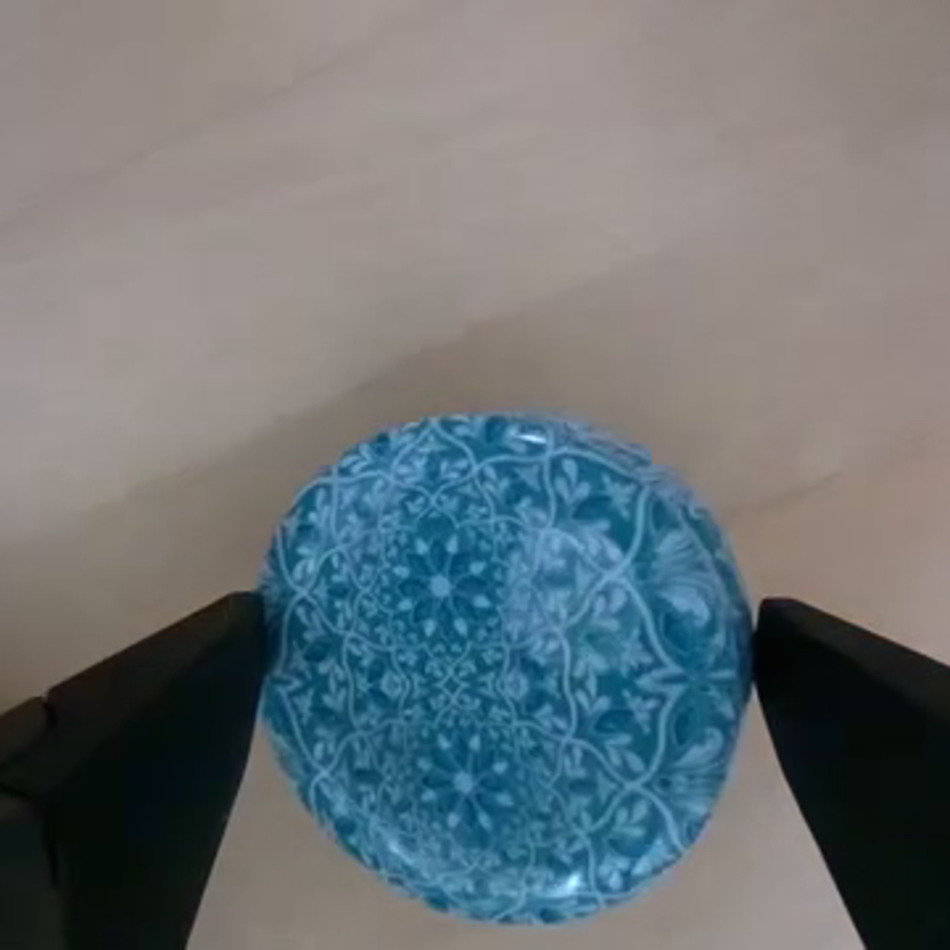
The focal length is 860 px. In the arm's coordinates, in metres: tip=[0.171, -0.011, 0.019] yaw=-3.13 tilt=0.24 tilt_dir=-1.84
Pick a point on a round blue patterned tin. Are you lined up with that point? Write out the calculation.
Round blue patterned tin: at (505, 692)
Spot straight below the gripper: (506, 632)
Error right in the picture ~ -0.001 m
Error up in the picture ~ -0.005 m
Picture right, in the arm's axes = (cos(yaw), sin(yaw)) = (cos(-3.13), sin(-3.13)) = (-1.000, -0.012)
Picture up, in the arm's axes = (-sin(yaw), cos(yaw)) = (0.012, -1.000)
Move = error right * picture right + error up * picture up = -0.001 * (-1.000, -0.012) + (-0.005) * (0.012, -1.000) = (0.001, 0.005) m
New position = tip + move = (0.171, -0.011) + (0.001, 0.005) = (0.172, -0.006) m
Length of the move = sqrt(0.001**2 + 0.005**2) = 0.005 m
Lined up (within 0.02 m)? 0.005 < 0.02, so yes
